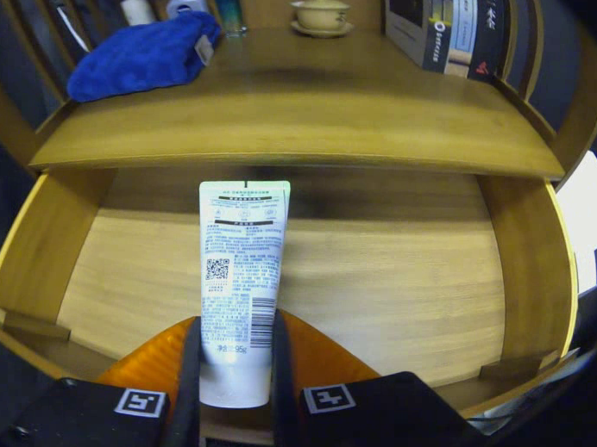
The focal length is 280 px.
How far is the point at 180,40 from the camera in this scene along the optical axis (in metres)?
0.219

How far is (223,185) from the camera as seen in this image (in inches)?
4.63

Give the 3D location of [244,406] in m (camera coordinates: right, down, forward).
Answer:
(-0.019, 0.104, 0.105)

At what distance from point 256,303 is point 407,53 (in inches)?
14.04

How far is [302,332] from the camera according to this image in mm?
120

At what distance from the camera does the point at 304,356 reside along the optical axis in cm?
9.8

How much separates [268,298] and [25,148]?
30.6 centimetres

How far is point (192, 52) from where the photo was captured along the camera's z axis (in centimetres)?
23.5

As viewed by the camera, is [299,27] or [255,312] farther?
[299,27]

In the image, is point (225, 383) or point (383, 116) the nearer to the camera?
point (225, 383)

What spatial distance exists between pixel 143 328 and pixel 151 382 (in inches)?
6.35

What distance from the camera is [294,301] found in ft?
0.733

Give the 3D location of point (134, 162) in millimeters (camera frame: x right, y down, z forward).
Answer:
(-121, -52, 177)

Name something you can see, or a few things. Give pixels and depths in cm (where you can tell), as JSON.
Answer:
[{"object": "blue towel", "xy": [142, 58], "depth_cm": 20.7}, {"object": "white tube", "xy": [241, 274], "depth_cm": 12.1}, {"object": "open drawer", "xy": [384, 274]}, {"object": "lidded cup", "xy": [320, 14], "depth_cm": 27.4}]

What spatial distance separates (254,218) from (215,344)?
0.230 ft

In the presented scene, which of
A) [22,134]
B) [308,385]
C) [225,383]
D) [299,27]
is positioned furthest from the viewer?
[299,27]

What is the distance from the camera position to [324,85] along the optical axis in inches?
8.63

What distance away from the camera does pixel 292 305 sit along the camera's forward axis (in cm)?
22.1
